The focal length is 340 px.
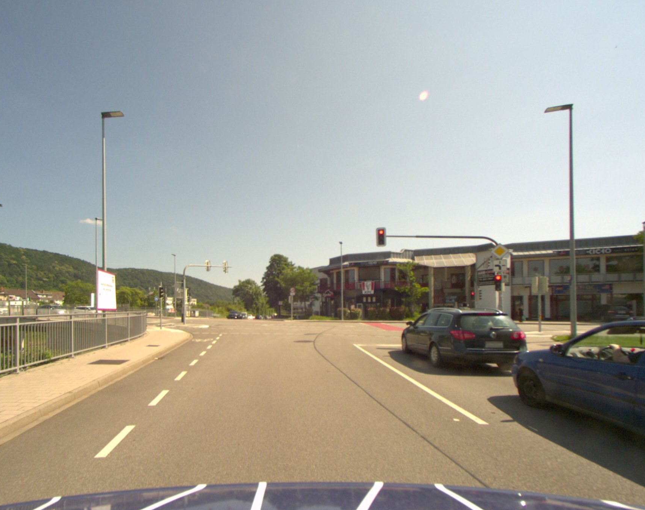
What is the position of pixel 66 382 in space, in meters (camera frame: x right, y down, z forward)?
(-5.51, 2.70, 6.29)

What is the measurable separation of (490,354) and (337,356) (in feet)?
15.8

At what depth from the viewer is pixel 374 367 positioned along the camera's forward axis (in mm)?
9434

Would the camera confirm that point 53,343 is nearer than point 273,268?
Yes

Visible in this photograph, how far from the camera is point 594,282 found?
42593mm

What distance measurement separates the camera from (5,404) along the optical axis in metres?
4.65

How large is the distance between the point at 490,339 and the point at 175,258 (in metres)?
47.4

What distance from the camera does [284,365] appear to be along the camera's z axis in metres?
9.38

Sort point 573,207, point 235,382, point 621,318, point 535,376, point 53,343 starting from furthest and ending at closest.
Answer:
point 621,318 > point 573,207 > point 53,343 > point 235,382 > point 535,376

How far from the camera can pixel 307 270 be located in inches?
1903

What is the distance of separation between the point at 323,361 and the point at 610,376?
6.69 meters

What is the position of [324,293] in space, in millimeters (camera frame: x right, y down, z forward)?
(51, 5479, 48791)

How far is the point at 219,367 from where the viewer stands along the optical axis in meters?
9.13

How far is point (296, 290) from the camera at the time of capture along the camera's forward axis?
4284cm

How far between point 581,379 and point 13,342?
10.1 m

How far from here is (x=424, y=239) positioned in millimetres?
20348

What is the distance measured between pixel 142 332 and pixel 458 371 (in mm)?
14174

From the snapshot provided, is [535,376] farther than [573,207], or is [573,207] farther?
[573,207]

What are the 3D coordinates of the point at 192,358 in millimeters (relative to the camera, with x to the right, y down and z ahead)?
(-4397, 3448, 10665)

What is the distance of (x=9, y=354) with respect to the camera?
20.6 feet

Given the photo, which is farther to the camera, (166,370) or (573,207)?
(573,207)

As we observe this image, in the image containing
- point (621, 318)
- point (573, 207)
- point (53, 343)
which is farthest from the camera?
point (621, 318)

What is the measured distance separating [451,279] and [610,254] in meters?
15.5
